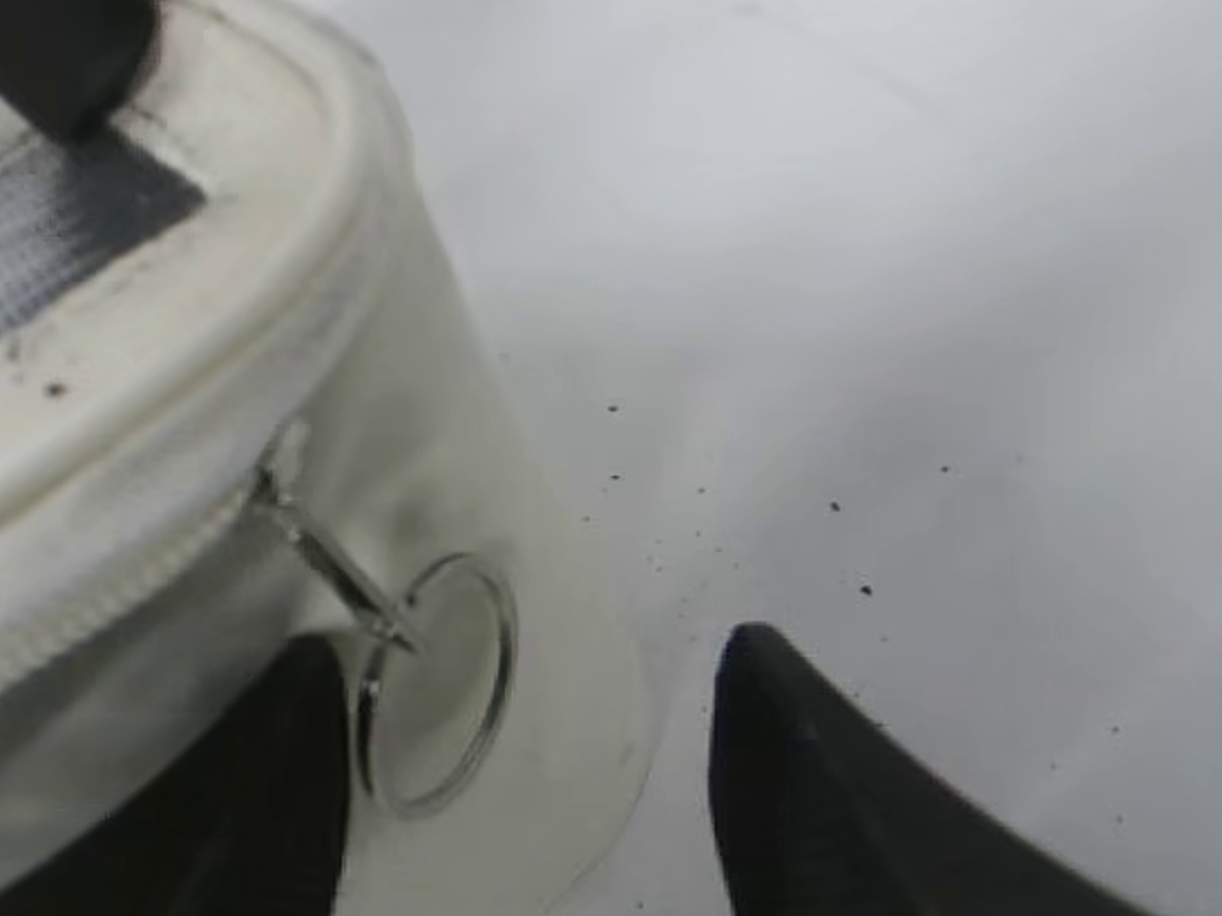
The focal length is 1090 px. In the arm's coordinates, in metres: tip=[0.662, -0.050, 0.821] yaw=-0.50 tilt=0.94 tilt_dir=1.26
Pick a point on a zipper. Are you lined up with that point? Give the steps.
Zipper: pixel (23, 646)
Going straight down, the gripper lands at: (644, 857)
Error right in the image ≈ -0.026 m
Error up in the image ≈ -0.006 m, after correcting for the viewing angle (in raw pixels, the point is above the landing spot)
Image right, in the arm's axes = (cos(yaw), sin(yaw)) = (cos(-0.50), sin(-0.50)) = (0.878, -0.479)
Image up, in the arm's axes = (-sin(yaw), cos(yaw)) = (0.479, 0.878)
Move = error right * image right + error up * image up = -0.026 * (0.878, -0.479) + (-0.006) * (0.479, 0.878) = (-0.026, 0.007) m
New position = tip + move = (0.662, -0.050) + (-0.026, 0.007) = (0.636, -0.043) m
Distance to move = sqrt((-0.026)^2 + 0.007^2) = 0.027 m
Lined up (within 0.02 m)? 0.027 >= 0.02, so no
